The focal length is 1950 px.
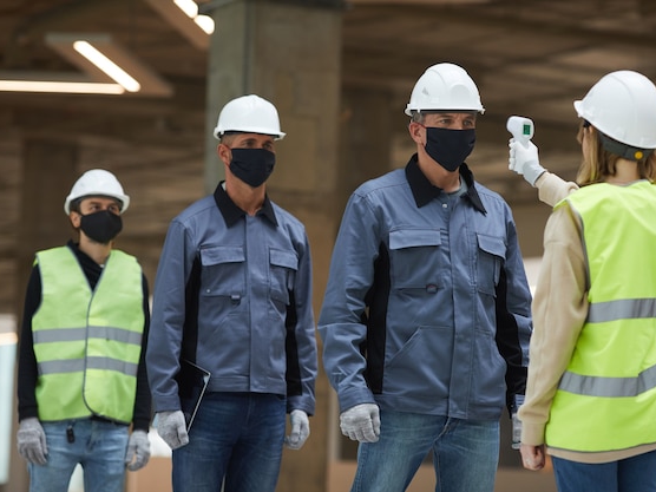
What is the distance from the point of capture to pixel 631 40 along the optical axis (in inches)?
771

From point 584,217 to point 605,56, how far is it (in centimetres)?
1651

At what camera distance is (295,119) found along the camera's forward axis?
39.1 feet

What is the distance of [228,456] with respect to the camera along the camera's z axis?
6436mm

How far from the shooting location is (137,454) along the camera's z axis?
25.8ft

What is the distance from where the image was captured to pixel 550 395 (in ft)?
15.5

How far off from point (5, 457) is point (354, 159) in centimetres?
2605

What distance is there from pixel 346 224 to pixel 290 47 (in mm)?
6247

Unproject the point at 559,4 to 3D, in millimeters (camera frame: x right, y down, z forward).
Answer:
(2204, -2300, 18522)

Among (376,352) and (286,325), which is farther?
(286,325)

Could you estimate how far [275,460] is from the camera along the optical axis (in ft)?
21.4

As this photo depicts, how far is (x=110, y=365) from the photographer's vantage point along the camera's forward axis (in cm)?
784

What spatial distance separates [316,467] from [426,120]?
20.7ft

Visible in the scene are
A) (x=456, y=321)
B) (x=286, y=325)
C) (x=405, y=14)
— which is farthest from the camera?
(x=405, y=14)

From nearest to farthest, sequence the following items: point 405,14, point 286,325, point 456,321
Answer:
1. point 456,321
2. point 286,325
3. point 405,14

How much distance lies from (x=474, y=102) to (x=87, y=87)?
329 inches

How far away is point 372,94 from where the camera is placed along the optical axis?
22673 millimetres

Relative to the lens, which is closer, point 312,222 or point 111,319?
point 111,319

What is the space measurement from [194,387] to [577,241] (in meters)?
2.05

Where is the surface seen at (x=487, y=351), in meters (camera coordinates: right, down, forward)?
(0.47, 0.31, 5.77)

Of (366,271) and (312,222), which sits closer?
(366,271)

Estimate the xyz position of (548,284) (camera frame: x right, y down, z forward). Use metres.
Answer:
(0.54, 0.09, 4.75)

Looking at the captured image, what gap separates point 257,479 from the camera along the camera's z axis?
646 cm
